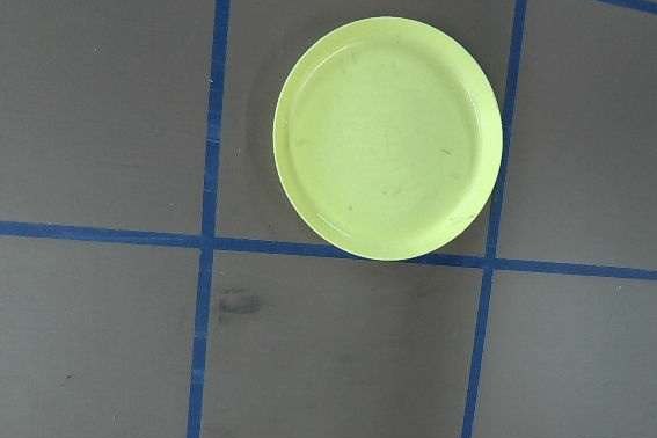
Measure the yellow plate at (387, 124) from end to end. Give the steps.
Physical size: about 18.6 cm
Edge pixels: (387, 17), (387, 258)
Apparent size = 258 - 17 = 241 px
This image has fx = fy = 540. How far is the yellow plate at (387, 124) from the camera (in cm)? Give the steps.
Distance from the camera = focal length * physical size / apparent size = 540 * 18.6 / 241 = 41.7 cm
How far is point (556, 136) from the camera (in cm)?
46.8
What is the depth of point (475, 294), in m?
0.47
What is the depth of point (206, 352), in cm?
42.4
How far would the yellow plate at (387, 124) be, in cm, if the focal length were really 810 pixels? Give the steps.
Distance from the camera = focal length * physical size / apparent size = 810 * 18.6 / 241 = 62.5 cm
